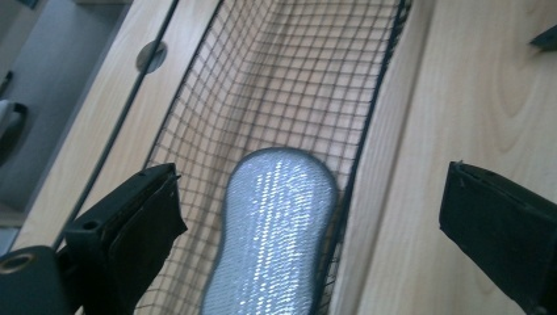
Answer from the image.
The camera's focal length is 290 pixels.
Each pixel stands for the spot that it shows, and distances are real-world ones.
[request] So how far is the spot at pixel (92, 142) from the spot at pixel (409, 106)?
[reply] 36.0 centimeters
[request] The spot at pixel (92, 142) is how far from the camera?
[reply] 35.3 centimeters
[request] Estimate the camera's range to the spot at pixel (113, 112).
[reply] 35.5 centimeters
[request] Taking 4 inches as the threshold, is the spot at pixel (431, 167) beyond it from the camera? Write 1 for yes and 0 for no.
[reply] 1
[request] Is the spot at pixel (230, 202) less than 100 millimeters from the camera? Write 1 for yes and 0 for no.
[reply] 0
